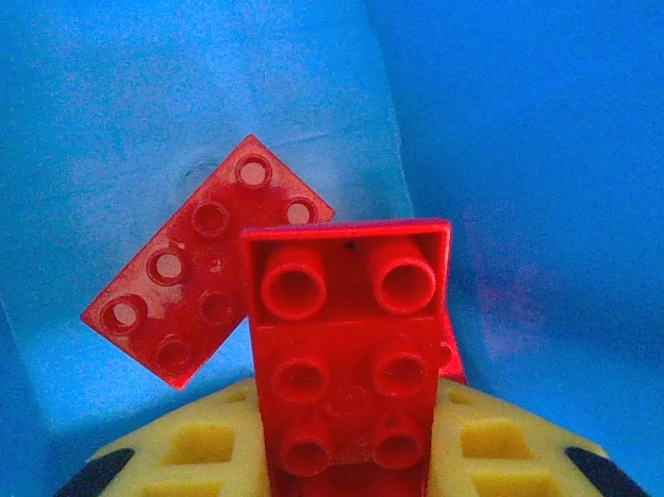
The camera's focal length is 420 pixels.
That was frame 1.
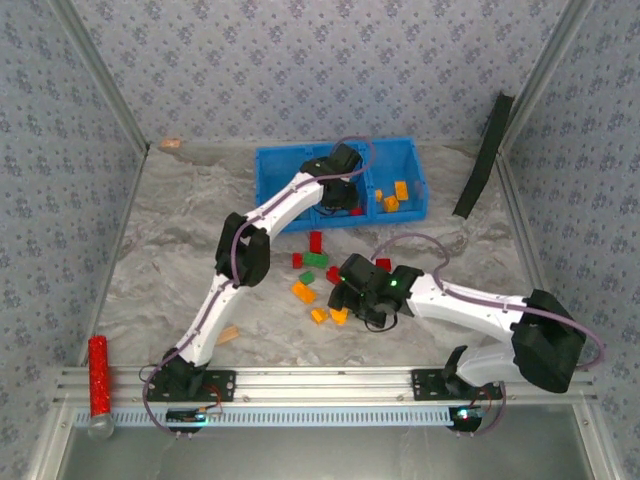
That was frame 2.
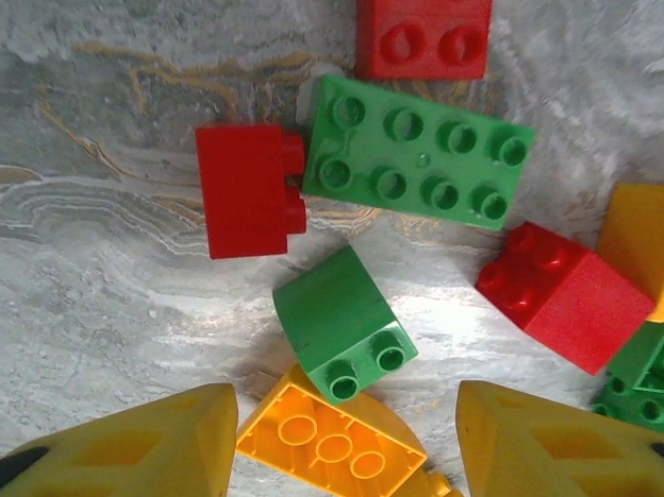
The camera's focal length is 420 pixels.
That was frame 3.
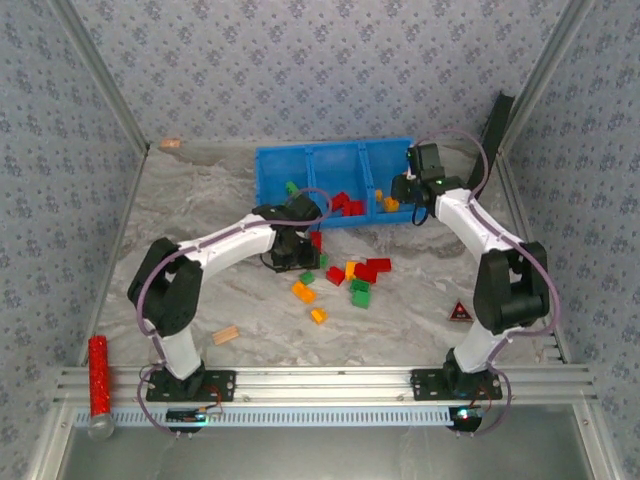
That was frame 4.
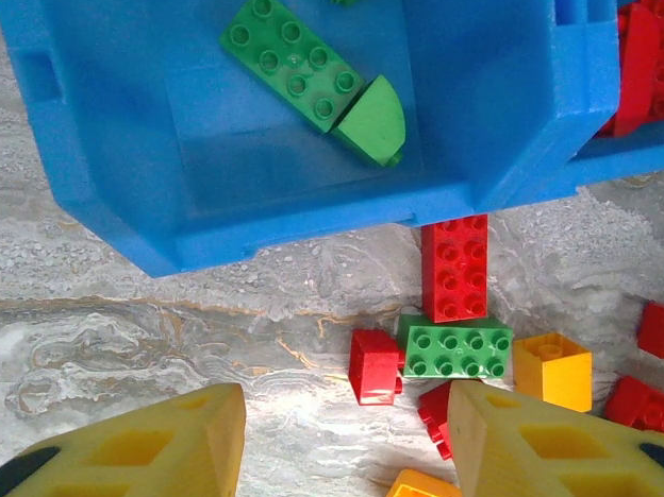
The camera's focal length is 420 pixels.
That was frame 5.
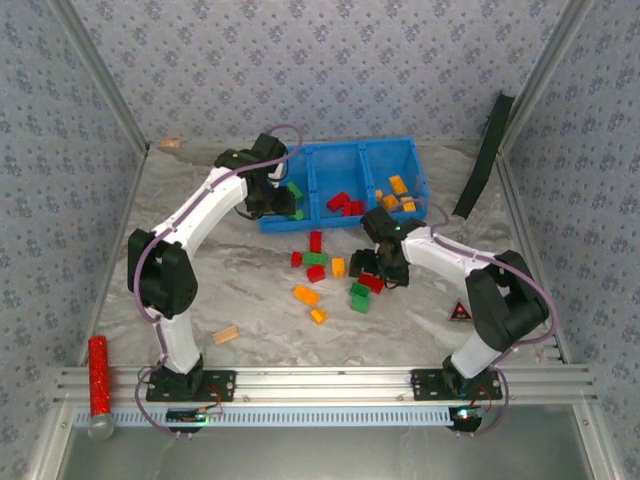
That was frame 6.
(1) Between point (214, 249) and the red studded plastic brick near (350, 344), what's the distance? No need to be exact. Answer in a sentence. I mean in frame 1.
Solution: The distance separating point (214, 249) and the red studded plastic brick near (350, 344) is roughly 54mm.
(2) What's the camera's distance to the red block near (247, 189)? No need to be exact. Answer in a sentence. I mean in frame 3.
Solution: The distance from the camera to the red block near (247, 189) is 98mm.
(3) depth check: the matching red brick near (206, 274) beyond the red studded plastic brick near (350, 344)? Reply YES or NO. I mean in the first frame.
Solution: YES
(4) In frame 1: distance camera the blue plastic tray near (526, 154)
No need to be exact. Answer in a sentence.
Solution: Along the camera's viewing axis, the blue plastic tray near (526, 154) is 87mm out.
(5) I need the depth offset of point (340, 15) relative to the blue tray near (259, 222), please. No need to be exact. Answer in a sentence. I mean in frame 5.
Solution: Along the depth axis, point (340, 15) lies beyond the blue tray near (259, 222) by 39mm.
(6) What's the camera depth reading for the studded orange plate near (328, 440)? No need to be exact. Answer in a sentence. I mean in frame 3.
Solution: The range from the camera to the studded orange plate near (328, 440) is 147mm.
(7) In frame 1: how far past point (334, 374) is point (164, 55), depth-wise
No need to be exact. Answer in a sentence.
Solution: Point (164, 55) sits deeper in the scene than point (334, 374), by 53mm.
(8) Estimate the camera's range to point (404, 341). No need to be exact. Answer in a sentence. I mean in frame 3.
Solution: Point (404, 341) has a depth from the camera of 124mm.
